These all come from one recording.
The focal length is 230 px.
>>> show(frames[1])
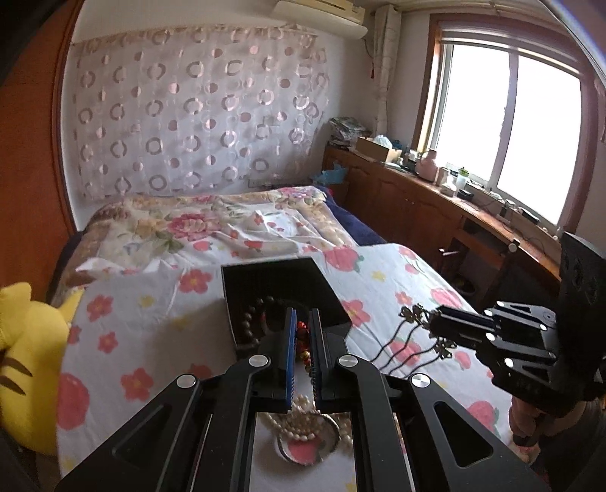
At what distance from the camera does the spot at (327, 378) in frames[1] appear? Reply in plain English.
Roughly 73 mm from the viewpoint.

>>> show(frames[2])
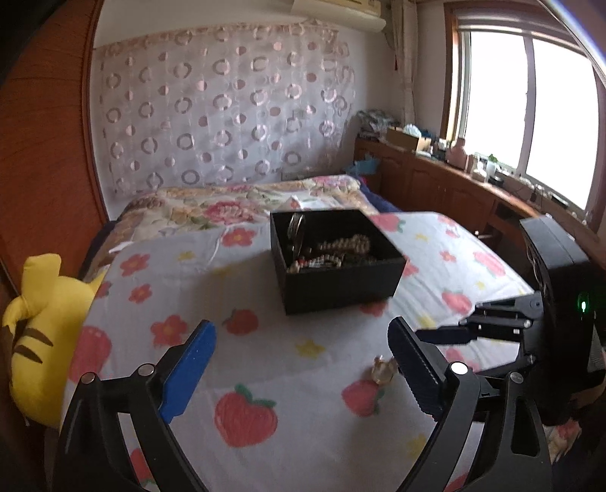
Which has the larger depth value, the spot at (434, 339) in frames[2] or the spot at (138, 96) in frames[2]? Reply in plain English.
Probably the spot at (138, 96) in frames[2].

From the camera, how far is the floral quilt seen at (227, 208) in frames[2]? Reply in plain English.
Its depth is about 1064 mm.

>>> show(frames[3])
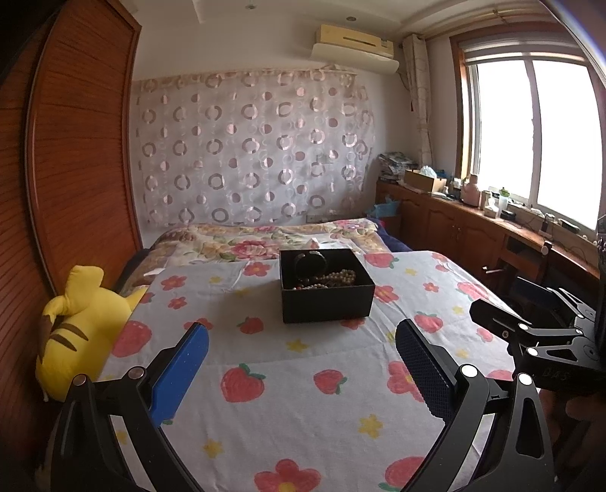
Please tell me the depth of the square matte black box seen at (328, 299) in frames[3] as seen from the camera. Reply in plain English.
Roughly 304 mm.

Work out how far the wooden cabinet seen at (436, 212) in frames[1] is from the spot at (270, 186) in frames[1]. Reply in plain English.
About 1477 mm, straight-line.

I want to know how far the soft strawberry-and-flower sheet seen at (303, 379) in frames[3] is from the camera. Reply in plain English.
Estimated at 234 mm.

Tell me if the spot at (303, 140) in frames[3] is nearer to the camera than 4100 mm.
yes

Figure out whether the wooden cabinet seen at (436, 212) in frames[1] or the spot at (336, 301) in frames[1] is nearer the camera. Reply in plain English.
Pretty sure it's the spot at (336, 301) in frames[1].

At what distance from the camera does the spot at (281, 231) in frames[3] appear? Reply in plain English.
I'd say 1444 mm.

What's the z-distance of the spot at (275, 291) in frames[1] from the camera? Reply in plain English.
The camera is 332 mm from the spot at (275, 291) in frames[1].

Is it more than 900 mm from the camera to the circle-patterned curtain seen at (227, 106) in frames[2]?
yes

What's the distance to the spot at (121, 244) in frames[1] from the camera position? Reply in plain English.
About 746 mm from the camera.

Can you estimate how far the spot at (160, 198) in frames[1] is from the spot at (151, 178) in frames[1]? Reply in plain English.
Roughly 701 mm.

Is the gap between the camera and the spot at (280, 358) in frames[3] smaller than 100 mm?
no

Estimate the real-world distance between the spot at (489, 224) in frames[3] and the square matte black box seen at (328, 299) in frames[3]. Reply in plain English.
About 1376 mm apart.

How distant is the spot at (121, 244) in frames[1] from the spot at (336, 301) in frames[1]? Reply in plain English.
About 923 mm apart.

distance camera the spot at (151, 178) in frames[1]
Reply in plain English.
1573 mm.

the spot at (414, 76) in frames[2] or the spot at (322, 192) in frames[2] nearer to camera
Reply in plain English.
That would be the spot at (322, 192) in frames[2].

